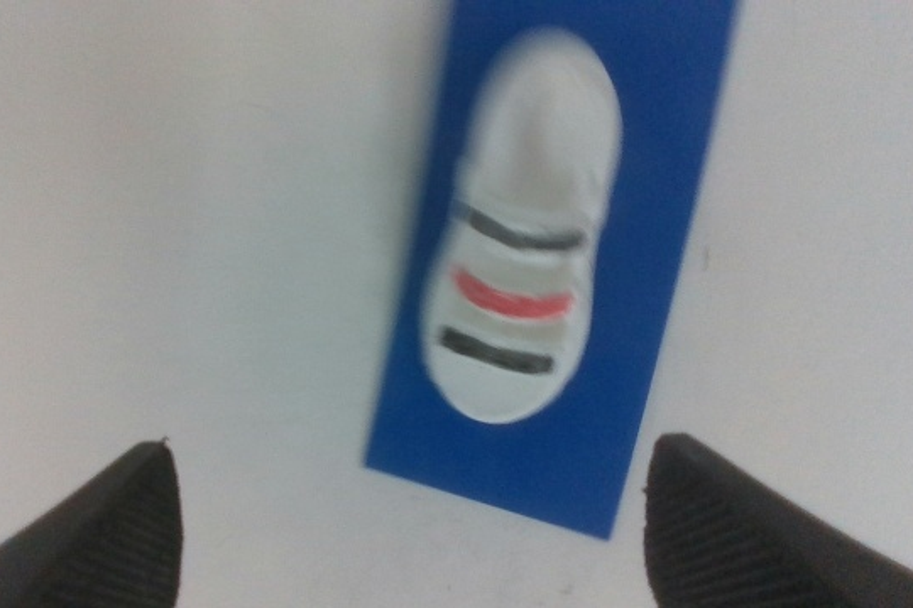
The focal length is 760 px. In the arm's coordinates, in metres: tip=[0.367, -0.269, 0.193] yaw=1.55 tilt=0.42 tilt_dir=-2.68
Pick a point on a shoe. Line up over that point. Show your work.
Shoe: at (509, 287)
Going straight down, the gripper lands at: (494, 378)
Error right in the picture ~ 0.007 m
Error up in the picture ~ 0.031 m
Picture right, in the arm's axes = (cos(yaw), sin(yaw)) = (cos(1.55), sin(1.55)) = (0.021, 1.000)
Picture up, in the arm's axes = (-sin(yaw), cos(yaw)) = (-1.000, 0.021)
Move = error right * picture right + error up * picture up = 0.007 * (0.021, 1.000) + 0.031 * (-1.000, 0.021) = (-0.031, 0.008) m
New position = tip + move = (0.367, -0.269) + (-0.031, 0.008) = (0.336, -0.261) m
Distance to move = sqrt((-0.031)**2 + 0.008**2) = 0.032 m
Lined up already (within 0.02 m)? 0.032 >= 0.02, so no
